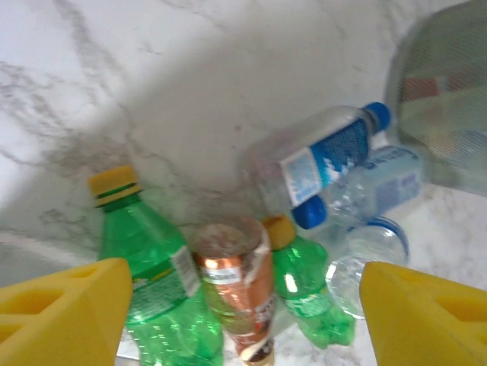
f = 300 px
If a divider were set up midway between the orange bottle near [232, 286] and the green bottle near [156, 282], which compartment would the orange bottle near [232, 286] end up in, from the camera's view: right or left? Answer in JSON. -> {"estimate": "right"}
Starting at the orange bottle near [232, 286] in the picture, which direction, left or right, leads horizontally to the green bottle near [156, 282]? Answer in JSON. -> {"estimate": "left"}
